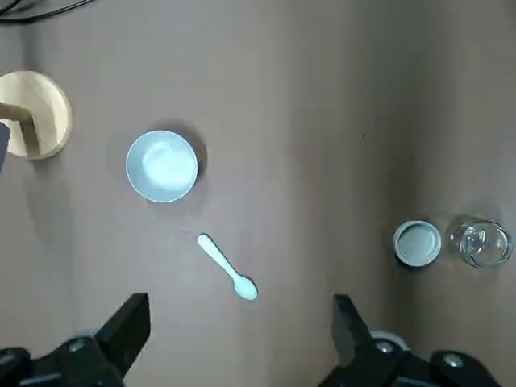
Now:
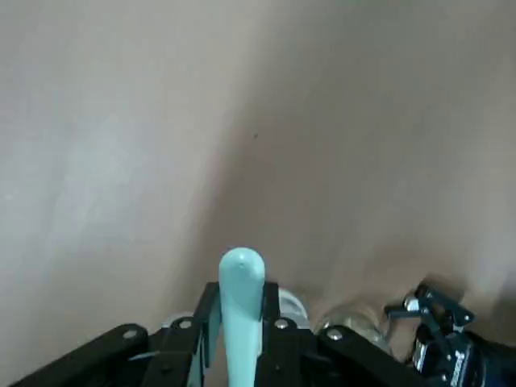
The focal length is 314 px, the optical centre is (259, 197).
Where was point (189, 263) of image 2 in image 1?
[355, 221]
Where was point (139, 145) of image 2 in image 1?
[305, 165]
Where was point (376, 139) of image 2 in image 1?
[440, 103]
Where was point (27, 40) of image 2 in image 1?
[231, 135]
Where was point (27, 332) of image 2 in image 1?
[280, 293]
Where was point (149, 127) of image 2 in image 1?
[306, 153]
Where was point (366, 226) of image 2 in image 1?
[455, 159]
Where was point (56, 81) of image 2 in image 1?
[251, 149]
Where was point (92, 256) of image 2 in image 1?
[300, 238]
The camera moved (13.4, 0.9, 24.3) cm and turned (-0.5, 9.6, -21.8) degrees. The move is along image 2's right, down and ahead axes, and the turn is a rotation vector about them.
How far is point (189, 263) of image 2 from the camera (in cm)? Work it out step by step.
Same point in image 1: (355, 221)
Lens distortion: small
With the camera's turn undone = (355, 221) rotated by (0.5, -9.6, 21.8) degrees = (286, 241)
Parallax in x = 286 - 189 = 97 px
Pixels from centre = 286 - 259 = 27 px
Depth = (focal length * move right - pixels from centre * move ahead) / parallax = (314 * 13.4 - 27 * 24.3) / 97 = (4207.6 - 656.1) / 97 = 3551.5 / 97 = 36.6 cm
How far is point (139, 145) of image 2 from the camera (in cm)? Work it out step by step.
Same point in image 1: (305, 165)
Lens distortion: small
With the camera's turn undone = (305, 165) rotated by (0.5, -9.6, 21.8) degrees = (262, 172)
Parallax in x = 262 - 139 = 123 px
Pixels from centre = 262 - 259 = 3 px
Depth = (focal length * move right - pixels from centre * move ahead) / parallax = (314 * 13.4 - 3 * 24.3) / 123 = (4207.6 - 72.9) / 123 = 4134.7 / 123 = 33.6 cm
